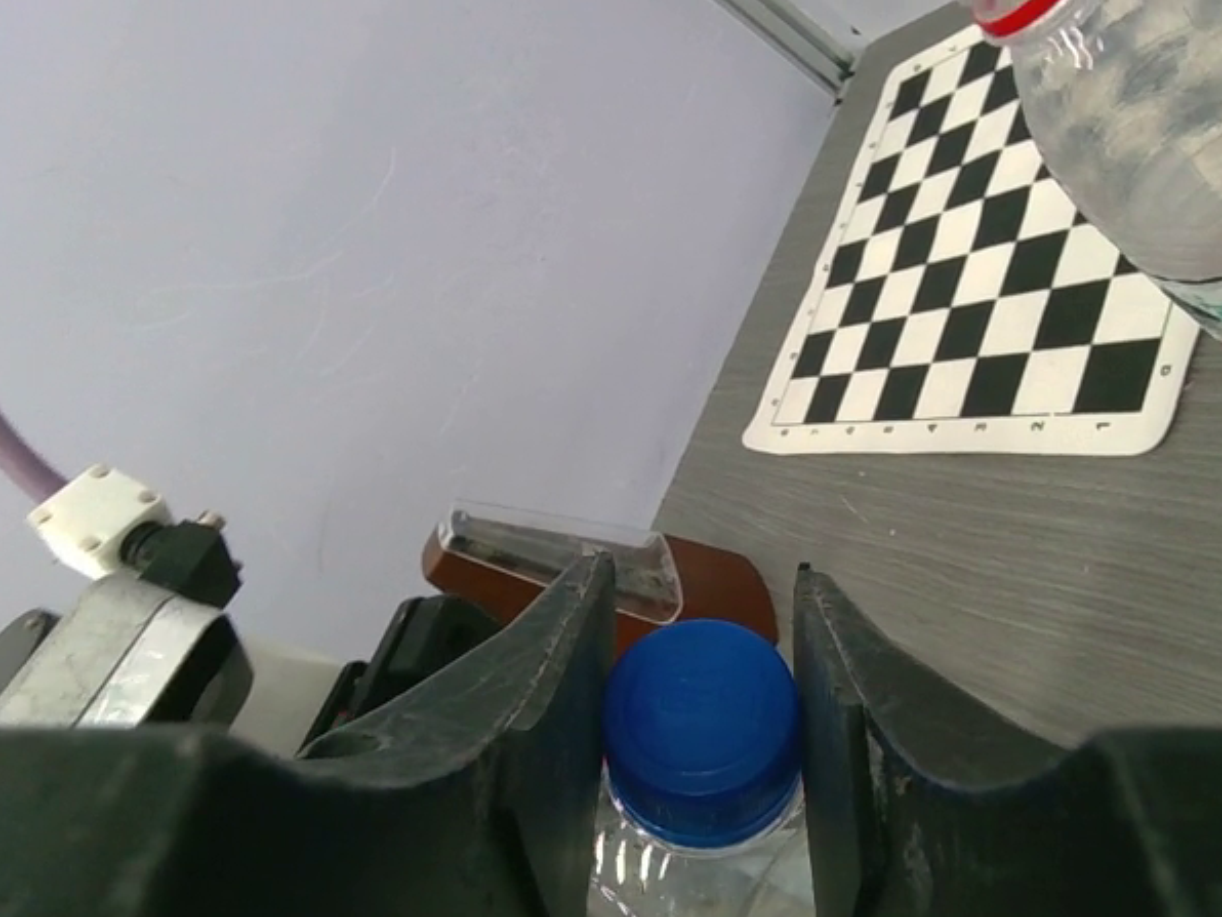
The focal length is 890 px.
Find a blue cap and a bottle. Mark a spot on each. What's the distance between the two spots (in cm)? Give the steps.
Blue cap: at (700, 710), depth ≈ 12.5 cm
Bottle: at (1218, 156), depth ≈ 20.1 cm
Gap in the image plane ≈ 15.9 cm
Depth gap = 20.1 − 12.5 = 7.6 cm
Total distance = √(gap in the image plane² + depth gap²) = √(15.9² + 7.6²) = 17.6 cm
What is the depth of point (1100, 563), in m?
0.372
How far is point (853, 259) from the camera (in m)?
0.639
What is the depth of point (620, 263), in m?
0.777
